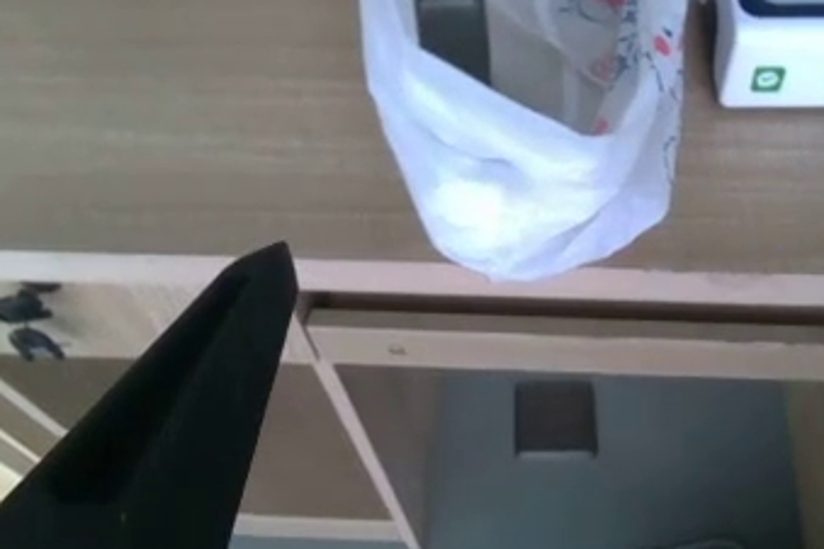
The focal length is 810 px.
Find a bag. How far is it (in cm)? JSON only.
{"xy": [533, 154], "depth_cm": 32.4}
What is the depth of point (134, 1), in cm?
53.4
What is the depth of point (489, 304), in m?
0.517
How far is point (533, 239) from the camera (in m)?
0.360
